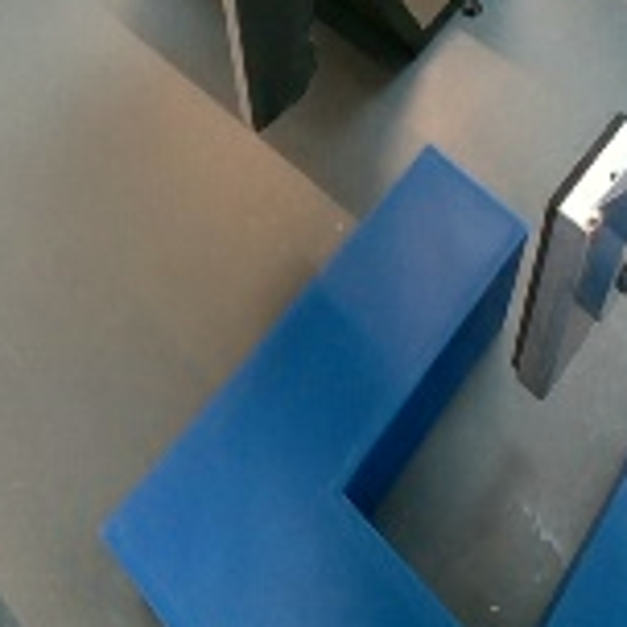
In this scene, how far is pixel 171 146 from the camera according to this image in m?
0.205

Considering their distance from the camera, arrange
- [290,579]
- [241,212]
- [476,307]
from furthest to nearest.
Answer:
[241,212] → [476,307] → [290,579]

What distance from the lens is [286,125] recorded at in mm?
206

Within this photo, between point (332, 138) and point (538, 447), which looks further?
point (332, 138)

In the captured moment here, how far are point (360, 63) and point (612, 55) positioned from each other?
85 mm

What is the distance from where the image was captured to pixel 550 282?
0.383 ft

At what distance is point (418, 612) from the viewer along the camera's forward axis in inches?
4.39

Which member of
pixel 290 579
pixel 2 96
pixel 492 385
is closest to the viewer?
pixel 290 579

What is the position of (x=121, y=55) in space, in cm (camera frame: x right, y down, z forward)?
(-6.4, -6.5, 22.4)

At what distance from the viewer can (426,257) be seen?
0.144 m

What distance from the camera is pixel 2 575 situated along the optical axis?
15.1cm

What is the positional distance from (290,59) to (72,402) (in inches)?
3.43

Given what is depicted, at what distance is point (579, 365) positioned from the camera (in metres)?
0.163

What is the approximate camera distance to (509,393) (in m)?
0.162

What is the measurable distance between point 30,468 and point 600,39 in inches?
7.96

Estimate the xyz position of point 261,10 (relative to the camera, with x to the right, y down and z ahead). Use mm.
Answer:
(-12, -55, 157)

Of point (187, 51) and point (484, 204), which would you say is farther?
point (187, 51)

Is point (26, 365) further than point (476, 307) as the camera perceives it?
Yes

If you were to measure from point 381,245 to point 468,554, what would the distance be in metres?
0.057

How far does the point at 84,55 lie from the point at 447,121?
0.123m

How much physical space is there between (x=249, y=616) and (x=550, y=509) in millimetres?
76

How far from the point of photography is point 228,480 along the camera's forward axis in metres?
0.125

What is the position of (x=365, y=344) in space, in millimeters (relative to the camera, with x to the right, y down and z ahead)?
(11, 5, 135)
